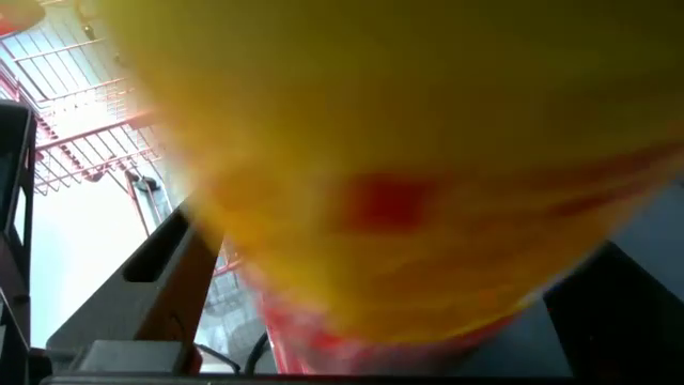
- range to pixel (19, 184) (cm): 38.1
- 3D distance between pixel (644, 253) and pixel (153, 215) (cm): 137.7
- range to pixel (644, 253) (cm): 22.6
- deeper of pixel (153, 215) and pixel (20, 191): pixel (153, 215)
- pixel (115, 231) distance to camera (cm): 123.8
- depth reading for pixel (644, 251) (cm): 22.8
